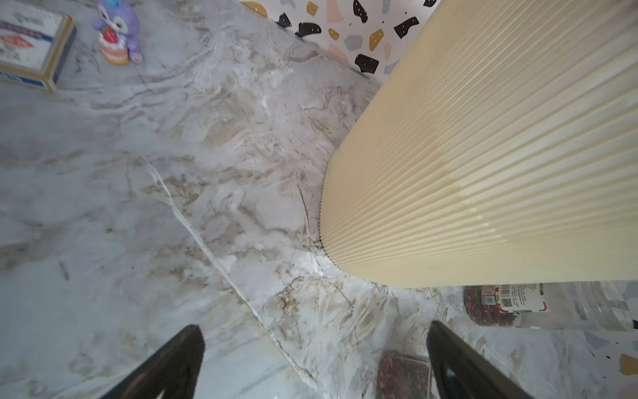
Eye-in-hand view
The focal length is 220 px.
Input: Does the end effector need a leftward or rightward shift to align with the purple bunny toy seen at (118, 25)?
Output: Left.
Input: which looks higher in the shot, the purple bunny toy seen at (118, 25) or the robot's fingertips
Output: The purple bunny toy seen at (118, 25).
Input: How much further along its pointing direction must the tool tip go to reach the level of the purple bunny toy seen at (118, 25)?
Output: ~10 inches.
